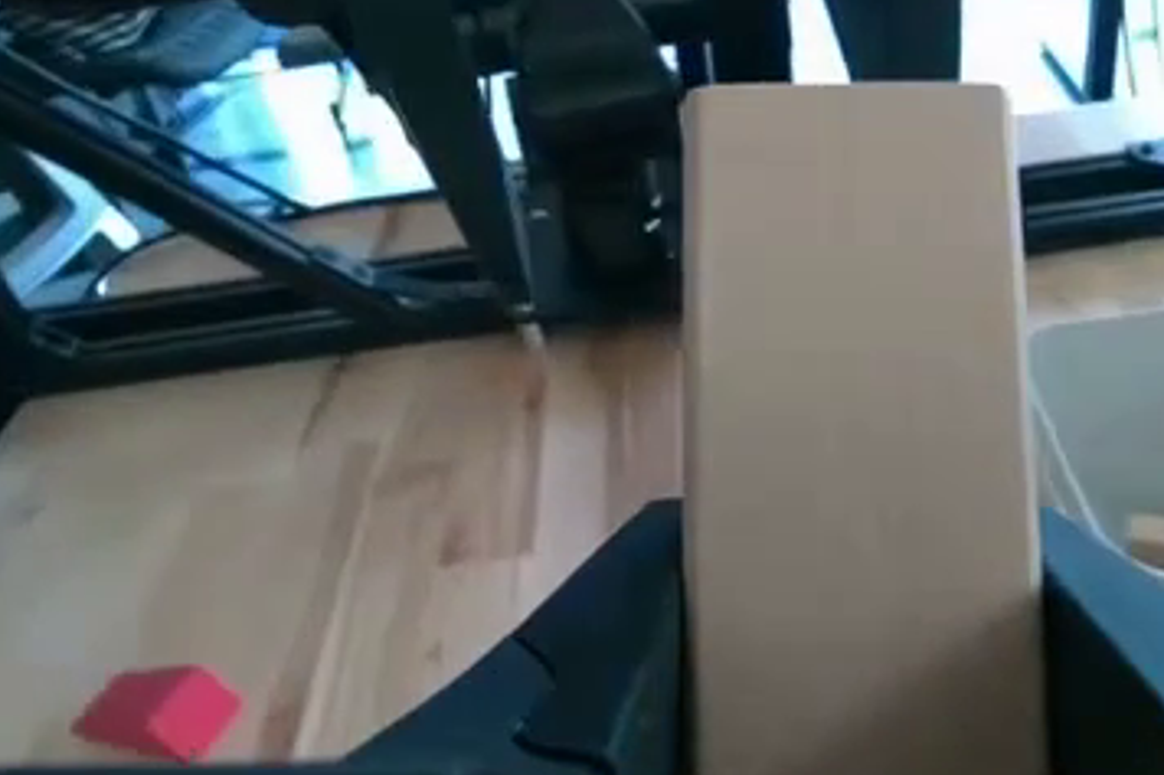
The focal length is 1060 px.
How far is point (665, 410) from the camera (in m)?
0.545
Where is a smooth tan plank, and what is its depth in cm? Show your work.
Position in the image: (861, 547)
Edges: (687, 449), (1027, 436)
Size in pixels = √((1027 - 687)² + (449 - 436)²) = 340 px
Physical size ≈ 2.8 cm
Distance = focal length × physical size / size in pixels = 1060 × 2.8 / 340 = 8.7 cm
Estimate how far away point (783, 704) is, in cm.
8.4
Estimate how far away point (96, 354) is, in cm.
61.6
